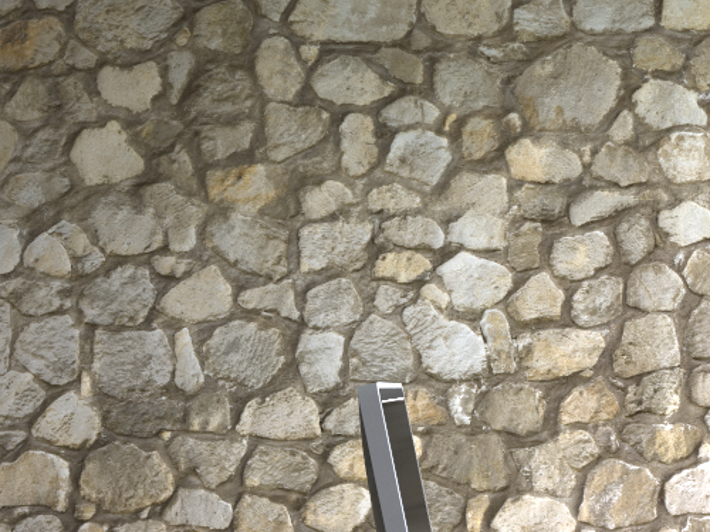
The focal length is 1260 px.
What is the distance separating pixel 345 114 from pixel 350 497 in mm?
991

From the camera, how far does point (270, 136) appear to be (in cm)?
333

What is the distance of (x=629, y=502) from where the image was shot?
10.3ft

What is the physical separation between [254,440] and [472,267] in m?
0.71

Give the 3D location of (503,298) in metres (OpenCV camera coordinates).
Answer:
(0.38, 0.08, 3.24)

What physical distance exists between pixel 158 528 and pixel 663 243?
148 centimetres

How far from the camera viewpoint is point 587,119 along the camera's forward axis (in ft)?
10.7

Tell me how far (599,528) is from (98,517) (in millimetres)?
1273

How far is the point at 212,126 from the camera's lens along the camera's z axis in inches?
132

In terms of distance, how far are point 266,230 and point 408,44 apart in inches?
24.2

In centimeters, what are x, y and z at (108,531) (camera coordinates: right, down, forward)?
(-62, 67, 327)

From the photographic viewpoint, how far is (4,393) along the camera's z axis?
3.33 metres

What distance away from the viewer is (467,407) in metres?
3.22

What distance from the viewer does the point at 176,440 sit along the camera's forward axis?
3.27 metres

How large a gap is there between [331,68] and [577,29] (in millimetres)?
655

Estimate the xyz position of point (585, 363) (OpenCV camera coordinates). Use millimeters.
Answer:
(594, 253, 3200)

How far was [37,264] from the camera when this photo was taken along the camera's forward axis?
11.0ft

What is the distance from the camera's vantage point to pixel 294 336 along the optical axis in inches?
129
